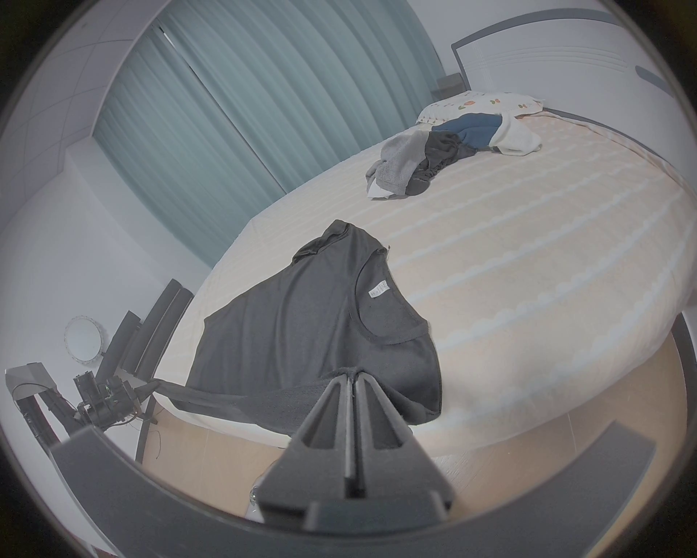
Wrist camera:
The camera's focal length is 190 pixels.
[INFO] depth of the spot at pixel (x=212, y=332): 46.9 cm
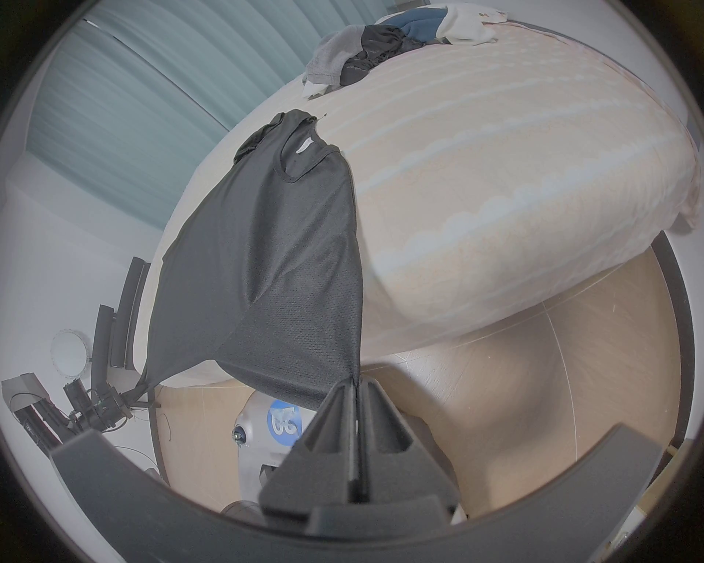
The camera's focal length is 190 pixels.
[INFO] depth of the spot at pixel (x=443, y=416): 38.5 cm
